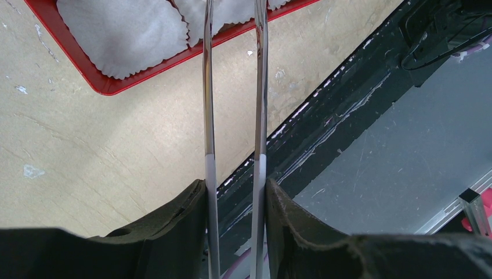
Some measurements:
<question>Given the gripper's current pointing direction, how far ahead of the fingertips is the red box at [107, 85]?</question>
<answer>89 millimetres.</answer>
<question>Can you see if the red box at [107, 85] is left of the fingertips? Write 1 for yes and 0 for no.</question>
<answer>1</answer>
